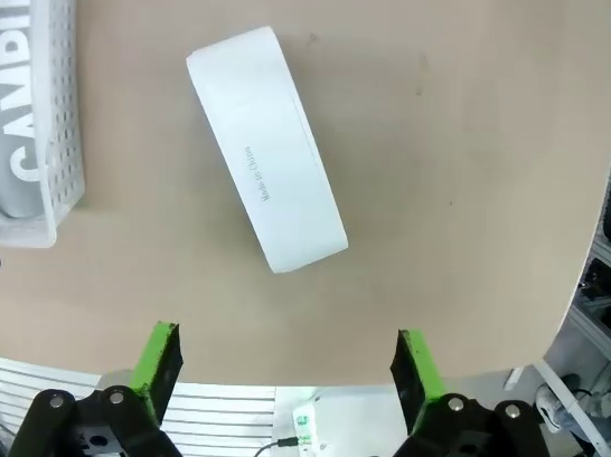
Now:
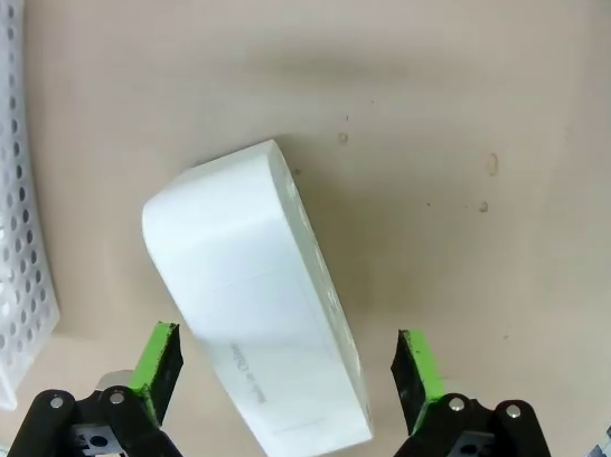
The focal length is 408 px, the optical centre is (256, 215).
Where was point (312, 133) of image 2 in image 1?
[293, 33]
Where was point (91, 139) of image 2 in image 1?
[130, 39]
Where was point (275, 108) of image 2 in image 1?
[268, 16]
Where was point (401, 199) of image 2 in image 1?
[355, 79]
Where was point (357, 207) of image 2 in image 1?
[324, 84]
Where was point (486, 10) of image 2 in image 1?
out of view
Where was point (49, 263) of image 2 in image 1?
[82, 141]
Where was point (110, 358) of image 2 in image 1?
[124, 228]
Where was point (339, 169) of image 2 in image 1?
[312, 57]
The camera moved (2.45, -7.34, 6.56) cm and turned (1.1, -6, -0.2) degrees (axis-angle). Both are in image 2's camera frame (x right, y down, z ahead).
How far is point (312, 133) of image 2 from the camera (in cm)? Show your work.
Same point in image 1: (293, 33)
Lens distortion: too large to triangulate
Depth by eye ≈ 16.7 cm
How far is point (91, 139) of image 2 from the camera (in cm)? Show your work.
Same point in image 1: (130, 39)
Lens distortion: too large to triangulate
Depth by eye ≈ 18.6 cm
